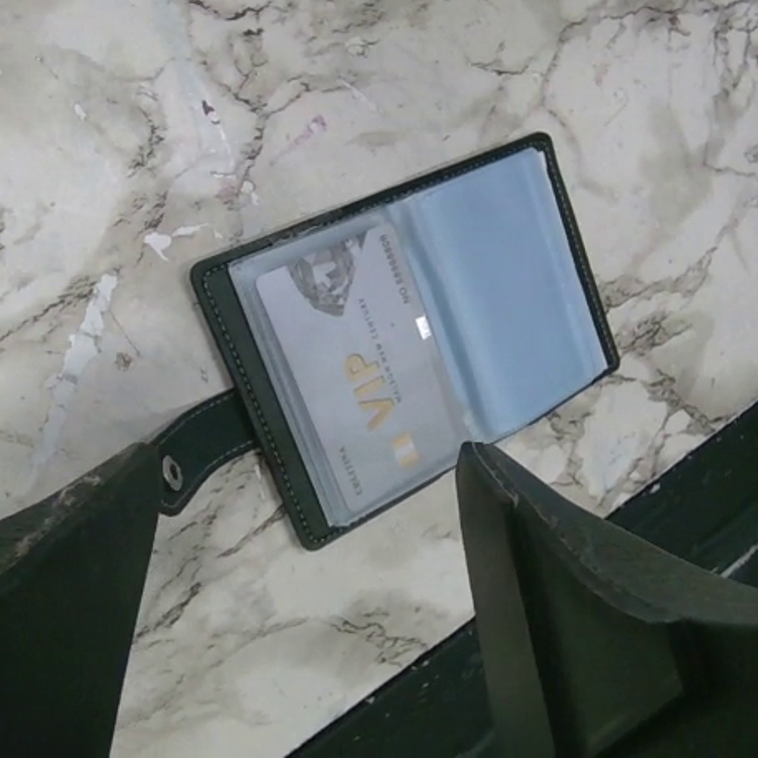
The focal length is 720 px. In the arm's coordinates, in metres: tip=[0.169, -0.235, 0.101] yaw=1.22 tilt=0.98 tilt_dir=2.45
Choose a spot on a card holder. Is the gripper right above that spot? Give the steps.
Card holder: at (406, 316)
Where the gripper would land: (199, 433)
Offset right in the picture ~ 0.072 m
Offset up in the picture ~ 0.039 m
Picture right, in the arm's axes = (cos(yaw), sin(yaw)) = (cos(1.22), sin(1.22)) = (0.344, 0.939)
Picture up, in the arm's axes = (-sin(yaw), cos(yaw)) = (-0.939, 0.344)
Move = offset right * picture right + offset up * picture up = 0.072 * (0.344, 0.939) + 0.039 * (-0.939, 0.344) = (-0.012, 0.081) m
Goal = tip + move = (0.169, -0.235) + (-0.012, 0.081) = (0.157, -0.154) m
Distance to move = sqrt((-0.012)**2 + 0.081**2) = 0.082 m
Lined up (within 0.02 m)? 0.082 >= 0.02, so no
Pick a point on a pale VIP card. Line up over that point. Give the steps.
Pale VIP card: at (343, 305)
Where the gripper would land: (199, 433)
Offset right in the picture ~ 0.047 m
Offset up in the picture ~ 0.043 m
Picture right, in the arm's axes = (cos(yaw), sin(yaw)) = (cos(1.22), sin(1.22)) = (0.344, 0.939)
Picture up, in the arm's axes = (-sin(yaw), cos(yaw)) = (-0.939, 0.344)
Move = offset right * picture right + offset up * picture up = 0.047 * (0.344, 0.939) + 0.043 * (-0.939, 0.344) = (-0.024, 0.059) m
Goal = tip + move = (0.169, -0.235) + (-0.024, 0.059) = (0.145, -0.176) m
Distance to move = sqrt((-0.024)**2 + 0.059**2) = 0.064 m
Lined up to begin with (within 0.02 m)? 0.064 >= 0.02, so no
